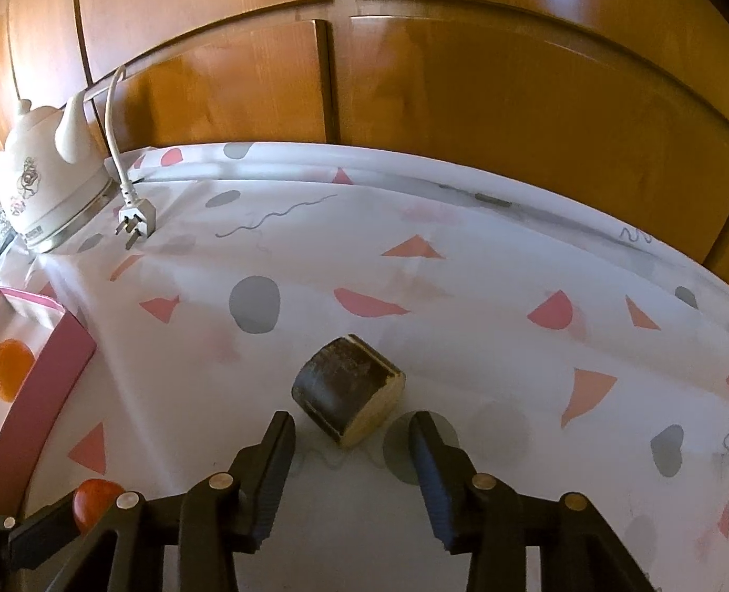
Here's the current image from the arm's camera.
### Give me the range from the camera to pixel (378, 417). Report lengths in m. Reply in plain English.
The depth is 0.114 m.

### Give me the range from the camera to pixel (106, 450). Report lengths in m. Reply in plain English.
The depth is 0.100 m.

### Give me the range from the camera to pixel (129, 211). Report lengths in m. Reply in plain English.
The depth is 0.204 m.

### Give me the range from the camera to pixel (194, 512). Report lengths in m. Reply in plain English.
The depth is 0.056 m.

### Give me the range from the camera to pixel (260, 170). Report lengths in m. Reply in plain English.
The depth is 0.259 m.

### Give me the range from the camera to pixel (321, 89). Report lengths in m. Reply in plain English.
The depth is 0.233 m.

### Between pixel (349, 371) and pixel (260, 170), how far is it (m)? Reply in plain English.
Roughly 0.223 m in a straight line.

